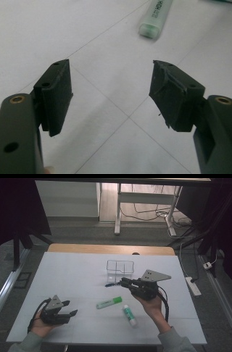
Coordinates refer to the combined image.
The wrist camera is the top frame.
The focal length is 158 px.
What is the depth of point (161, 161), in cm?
12.3
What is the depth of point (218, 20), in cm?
20.6
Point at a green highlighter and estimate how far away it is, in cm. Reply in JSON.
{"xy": [155, 17], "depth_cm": 18.6}
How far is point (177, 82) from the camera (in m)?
0.062
